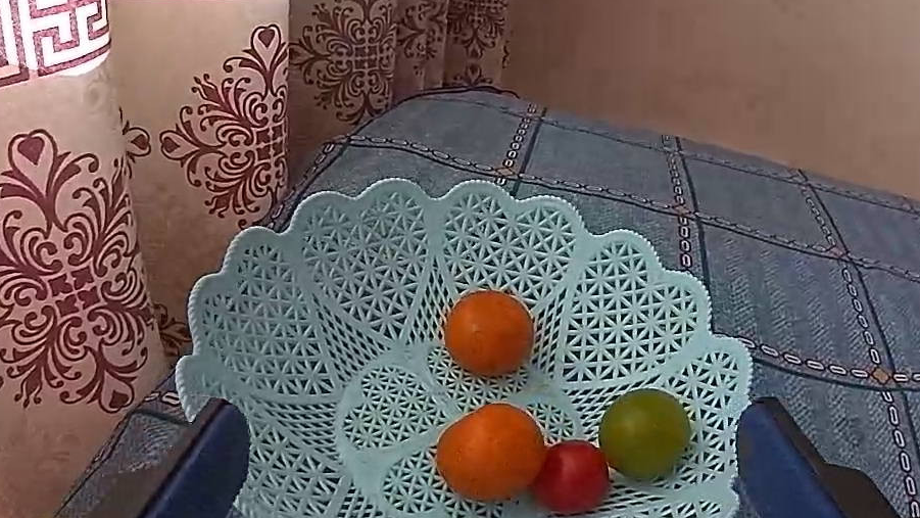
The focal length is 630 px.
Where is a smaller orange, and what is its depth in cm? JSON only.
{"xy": [491, 326], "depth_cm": 26.0}
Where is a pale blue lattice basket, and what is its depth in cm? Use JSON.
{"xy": [316, 326], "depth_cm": 26.5}
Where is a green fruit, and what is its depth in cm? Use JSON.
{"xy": [644, 431], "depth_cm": 21.1}
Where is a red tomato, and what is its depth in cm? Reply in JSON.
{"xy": [571, 482], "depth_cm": 21.3}
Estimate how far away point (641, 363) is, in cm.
27.0
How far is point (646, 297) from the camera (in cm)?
28.3
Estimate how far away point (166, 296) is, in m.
0.396
